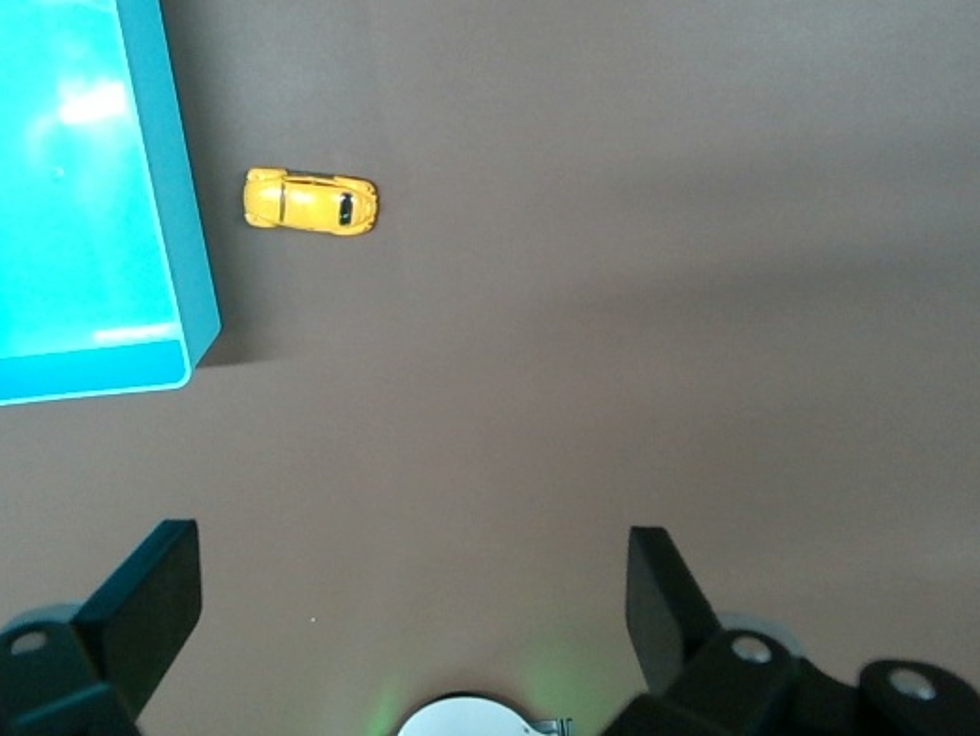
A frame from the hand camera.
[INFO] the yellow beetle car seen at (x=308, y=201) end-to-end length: 11 cm
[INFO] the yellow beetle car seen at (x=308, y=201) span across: 4 cm
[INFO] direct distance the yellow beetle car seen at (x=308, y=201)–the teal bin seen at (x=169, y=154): 11 cm
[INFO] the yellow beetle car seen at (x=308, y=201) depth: 57 cm
